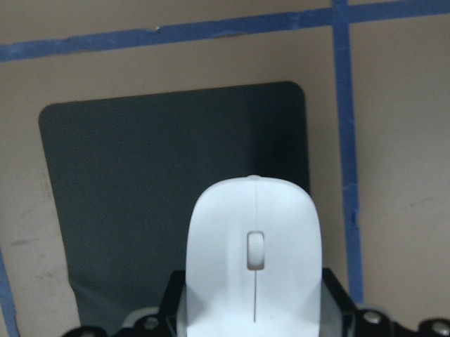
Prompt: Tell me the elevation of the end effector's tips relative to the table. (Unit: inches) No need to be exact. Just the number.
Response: 2

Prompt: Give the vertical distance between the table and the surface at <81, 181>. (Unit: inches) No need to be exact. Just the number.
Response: 0

